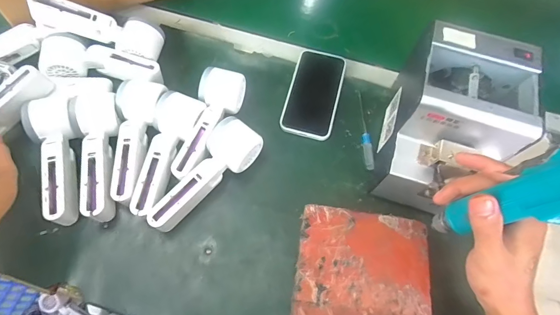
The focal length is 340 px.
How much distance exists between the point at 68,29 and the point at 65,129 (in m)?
0.152

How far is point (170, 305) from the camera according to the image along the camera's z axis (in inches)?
15.13

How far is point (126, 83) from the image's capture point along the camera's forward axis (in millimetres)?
441

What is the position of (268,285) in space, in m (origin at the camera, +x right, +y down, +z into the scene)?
(-0.013, 0.152, 0.404)

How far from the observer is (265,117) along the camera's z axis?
49.1 centimetres

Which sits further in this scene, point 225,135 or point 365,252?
point 225,135

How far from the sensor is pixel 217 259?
411 millimetres

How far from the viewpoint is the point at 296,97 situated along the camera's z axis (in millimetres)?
500

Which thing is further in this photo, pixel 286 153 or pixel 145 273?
pixel 286 153

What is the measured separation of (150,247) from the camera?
412 mm

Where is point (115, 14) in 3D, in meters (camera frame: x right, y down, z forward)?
(-0.282, -0.243, 0.570)

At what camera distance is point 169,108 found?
1.454 feet

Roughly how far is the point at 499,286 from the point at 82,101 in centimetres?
49.6

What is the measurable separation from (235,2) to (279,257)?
3.608 feet

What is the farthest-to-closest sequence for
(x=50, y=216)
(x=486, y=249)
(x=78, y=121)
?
(x=78, y=121), (x=50, y=216), (x=486, y=249)

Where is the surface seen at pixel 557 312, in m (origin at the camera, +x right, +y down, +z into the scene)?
(0.324, 0.181, 0.402)

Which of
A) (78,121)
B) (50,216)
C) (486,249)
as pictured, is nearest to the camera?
(486,249)

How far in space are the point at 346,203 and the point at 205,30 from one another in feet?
1.203

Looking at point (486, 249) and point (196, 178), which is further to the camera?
point (196, 178)

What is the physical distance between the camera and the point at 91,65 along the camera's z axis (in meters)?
0.483

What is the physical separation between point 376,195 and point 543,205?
217 millimetres

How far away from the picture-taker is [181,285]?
1.297 ft

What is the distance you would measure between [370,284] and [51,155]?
1.318 ft
